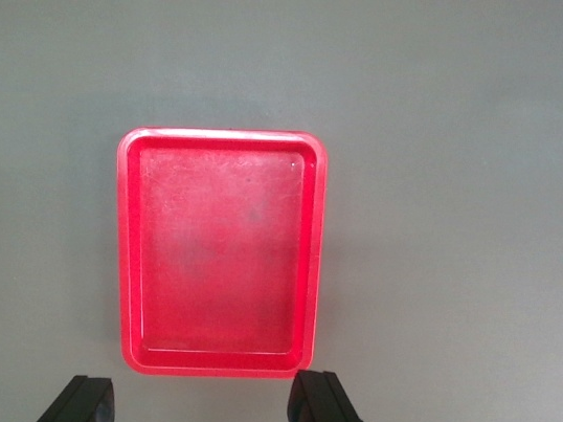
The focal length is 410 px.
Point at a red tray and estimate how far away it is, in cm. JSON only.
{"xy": [222, 206], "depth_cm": 54.7}
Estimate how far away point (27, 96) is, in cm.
52.2
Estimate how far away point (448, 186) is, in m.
0.539
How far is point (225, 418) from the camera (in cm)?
61.1
